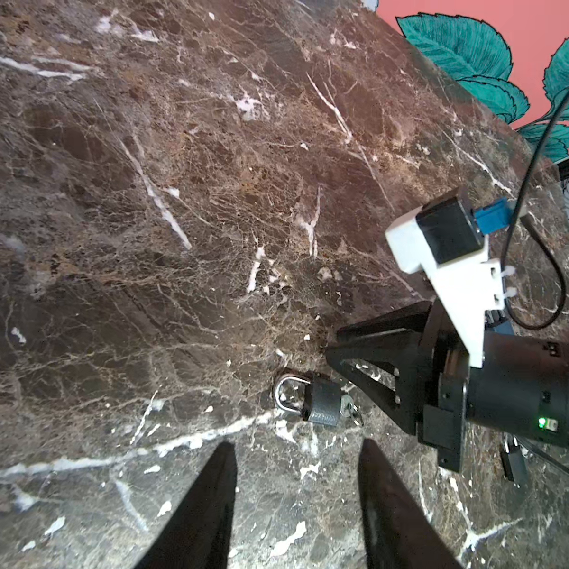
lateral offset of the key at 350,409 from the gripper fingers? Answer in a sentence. To line the gripper up with the key at 350,409, it needs to move 5 cm right.
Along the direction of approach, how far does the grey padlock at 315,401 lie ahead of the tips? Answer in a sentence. Measured along the approach axis, the fingertips are short of the grey padlock at 315,401 by 12 cm.
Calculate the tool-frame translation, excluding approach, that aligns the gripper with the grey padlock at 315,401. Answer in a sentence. The sideways and vertical offset from the gripper's axis to the grey padlock at 315,401 is 2 cm right and 11 cm down.
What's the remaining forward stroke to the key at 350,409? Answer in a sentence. Only counting the approach direction, the key at 350,409 is forward of the fingertip plane by 14 cm.
